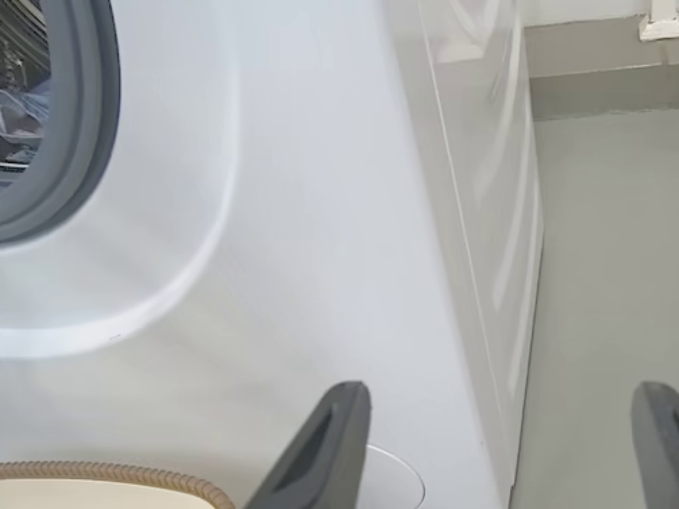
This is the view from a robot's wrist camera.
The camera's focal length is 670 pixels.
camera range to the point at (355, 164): 30.3 centimetres.
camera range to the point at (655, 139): 85.5 centimetres.
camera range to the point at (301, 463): 8.5 centimetres.
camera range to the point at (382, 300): 35.1 centimetres.
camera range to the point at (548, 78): 93.5 centimetres.
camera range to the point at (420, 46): 29.9 centimetres.
